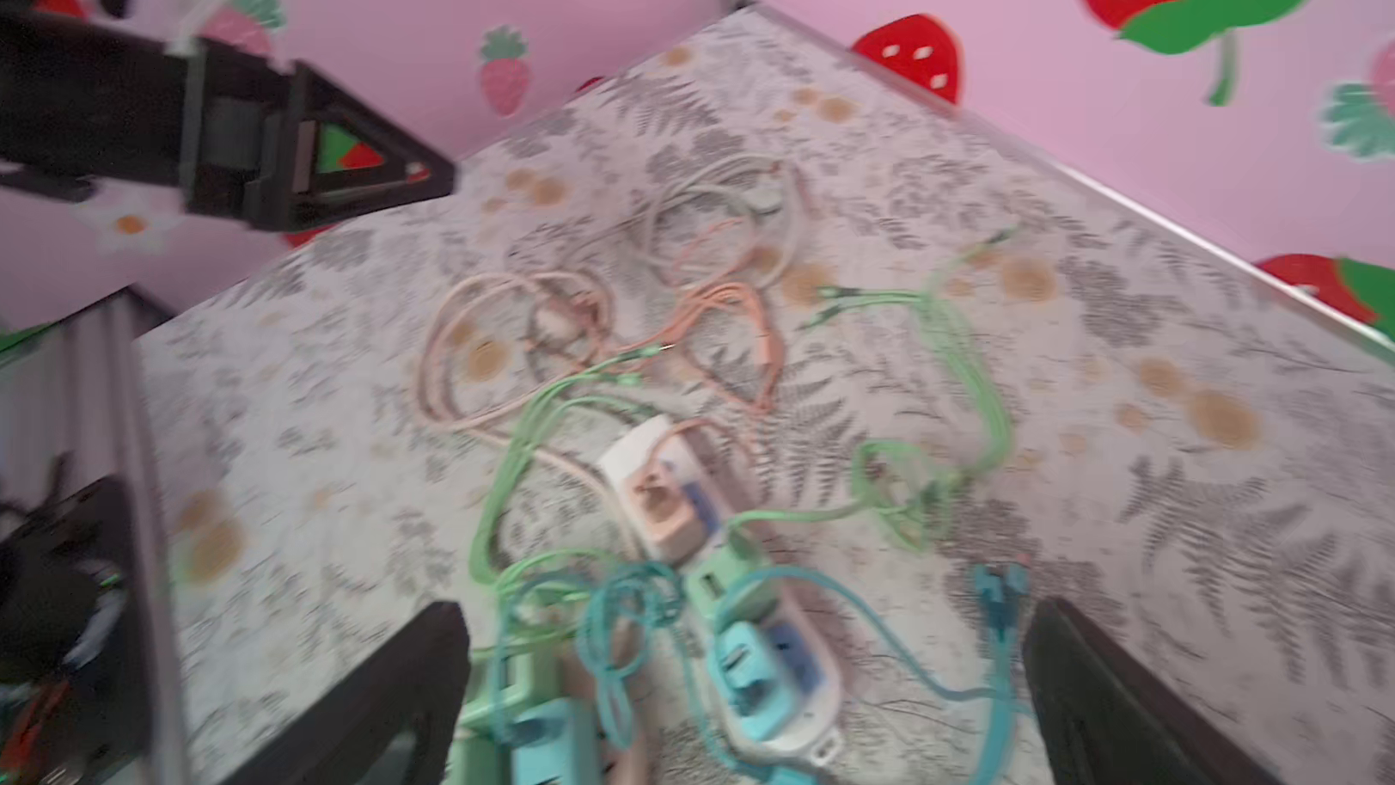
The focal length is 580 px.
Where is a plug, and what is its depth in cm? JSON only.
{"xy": [558, 776], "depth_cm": 24.6}
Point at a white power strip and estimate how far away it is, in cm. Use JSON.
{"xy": [810, 740], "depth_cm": 28.8}
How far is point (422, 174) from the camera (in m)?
0.287
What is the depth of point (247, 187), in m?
0.250
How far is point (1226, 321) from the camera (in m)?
0.417
